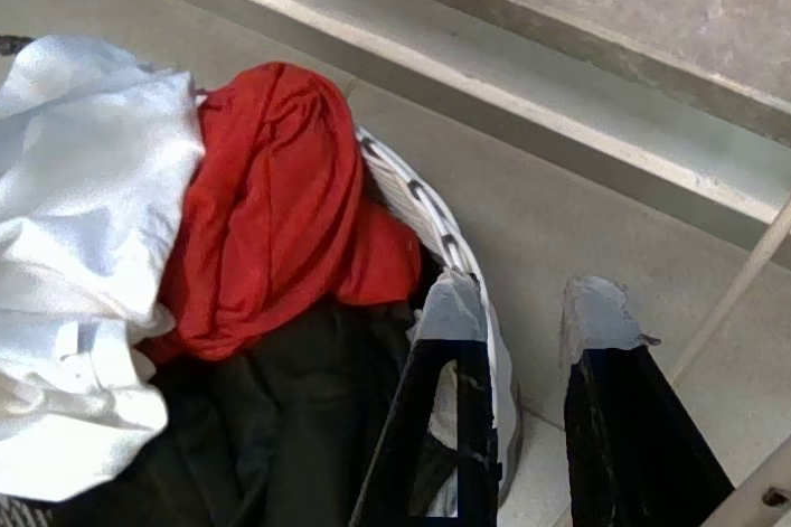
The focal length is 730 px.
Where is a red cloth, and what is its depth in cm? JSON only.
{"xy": [286, 241], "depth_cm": 38.2}
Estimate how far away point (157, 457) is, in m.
0.398
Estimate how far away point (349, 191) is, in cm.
40.2
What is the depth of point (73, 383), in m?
0.344
